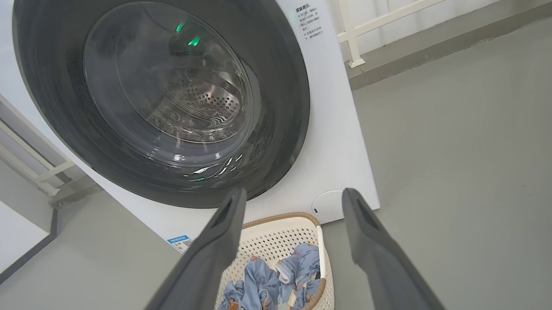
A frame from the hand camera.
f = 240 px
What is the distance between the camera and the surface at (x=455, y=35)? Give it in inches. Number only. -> 40.0
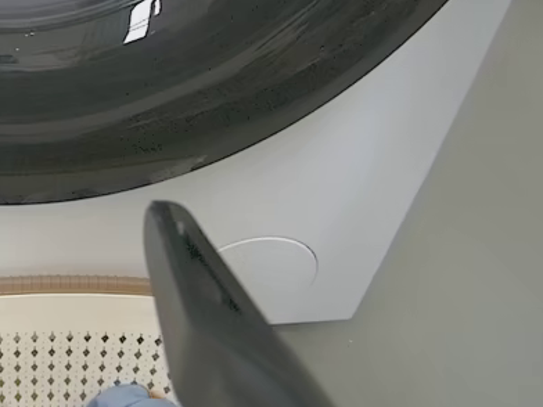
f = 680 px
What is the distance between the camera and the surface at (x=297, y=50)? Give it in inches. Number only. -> 14.1
